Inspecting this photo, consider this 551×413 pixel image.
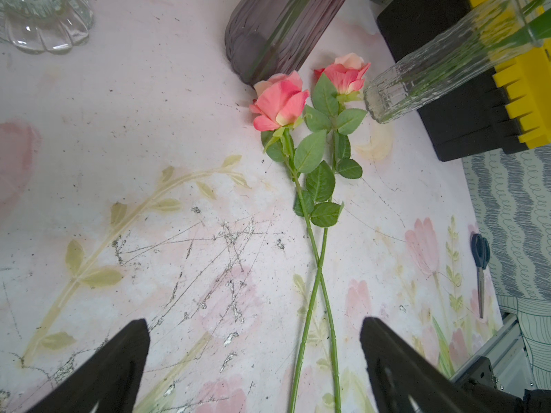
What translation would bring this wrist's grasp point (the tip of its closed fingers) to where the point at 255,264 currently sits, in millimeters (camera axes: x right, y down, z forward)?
(-16, 14, 172)

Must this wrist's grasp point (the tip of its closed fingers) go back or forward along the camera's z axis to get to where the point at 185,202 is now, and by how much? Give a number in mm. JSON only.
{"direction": "forward", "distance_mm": 138}

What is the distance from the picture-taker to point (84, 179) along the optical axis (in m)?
0.189

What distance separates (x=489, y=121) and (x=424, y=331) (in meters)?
0.371

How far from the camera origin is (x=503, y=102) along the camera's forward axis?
42.6 centimetres

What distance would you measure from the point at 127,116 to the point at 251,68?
5.79 inches

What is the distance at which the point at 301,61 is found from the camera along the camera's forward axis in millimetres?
279

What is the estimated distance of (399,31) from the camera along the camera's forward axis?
486 millimetres

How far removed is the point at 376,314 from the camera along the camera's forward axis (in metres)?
0.365

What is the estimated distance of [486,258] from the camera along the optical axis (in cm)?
58.4

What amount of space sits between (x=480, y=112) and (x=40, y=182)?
653 mm

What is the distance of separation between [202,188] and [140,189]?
6.0 centimetres

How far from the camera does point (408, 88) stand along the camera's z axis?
38.4cm

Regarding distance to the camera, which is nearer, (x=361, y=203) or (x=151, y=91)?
(x=151, y=91)

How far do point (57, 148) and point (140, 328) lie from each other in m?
0.188

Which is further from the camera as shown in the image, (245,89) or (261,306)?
(245,89)

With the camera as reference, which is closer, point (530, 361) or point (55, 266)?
point (55, 266)

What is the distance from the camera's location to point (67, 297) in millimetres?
172

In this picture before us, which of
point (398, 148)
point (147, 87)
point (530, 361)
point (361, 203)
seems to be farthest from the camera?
point (530, 361)

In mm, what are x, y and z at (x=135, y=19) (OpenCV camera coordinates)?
(-152, -189, 233)

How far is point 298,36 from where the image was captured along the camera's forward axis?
24.2 centimetres

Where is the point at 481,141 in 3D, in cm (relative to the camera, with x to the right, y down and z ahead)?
(39.3, -11.8, 48.3)

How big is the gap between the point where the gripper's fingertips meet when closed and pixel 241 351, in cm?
17.8

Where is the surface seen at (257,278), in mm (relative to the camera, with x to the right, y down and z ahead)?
(-22, 77, 267)

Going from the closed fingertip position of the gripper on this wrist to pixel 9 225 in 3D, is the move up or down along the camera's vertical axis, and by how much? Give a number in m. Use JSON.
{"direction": "up", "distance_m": 0.035}

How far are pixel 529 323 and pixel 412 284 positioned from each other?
43.9cm

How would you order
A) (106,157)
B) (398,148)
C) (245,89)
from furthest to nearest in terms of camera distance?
(398,148) > (245,89) > (106,157)
